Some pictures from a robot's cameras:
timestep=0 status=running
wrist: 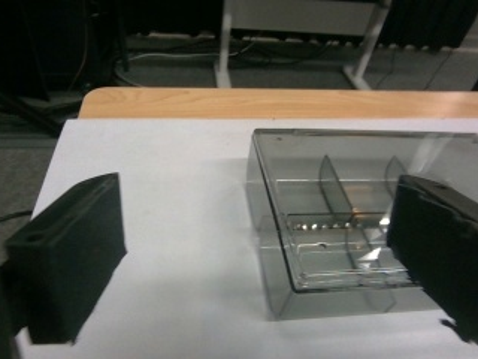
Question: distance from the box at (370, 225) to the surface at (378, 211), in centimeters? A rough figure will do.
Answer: 2 cm

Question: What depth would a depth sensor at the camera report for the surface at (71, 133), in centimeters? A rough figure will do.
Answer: 28 cm

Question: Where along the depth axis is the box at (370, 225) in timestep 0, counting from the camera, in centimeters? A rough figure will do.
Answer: 25 cm

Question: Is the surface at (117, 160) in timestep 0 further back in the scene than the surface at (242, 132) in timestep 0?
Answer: no

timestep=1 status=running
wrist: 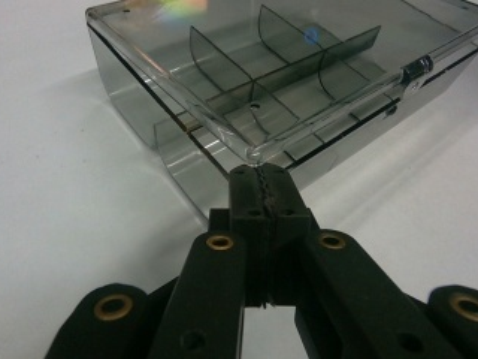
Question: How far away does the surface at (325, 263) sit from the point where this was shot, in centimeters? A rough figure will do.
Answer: 7 cm

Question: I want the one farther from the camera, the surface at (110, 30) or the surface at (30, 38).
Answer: the surface at (30, 38)

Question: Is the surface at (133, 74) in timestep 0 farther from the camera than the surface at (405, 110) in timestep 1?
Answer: yes

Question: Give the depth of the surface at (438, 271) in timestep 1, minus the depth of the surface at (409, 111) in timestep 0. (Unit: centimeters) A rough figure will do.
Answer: -27 cm

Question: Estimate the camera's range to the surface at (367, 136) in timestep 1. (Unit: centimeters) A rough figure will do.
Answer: 18 cm

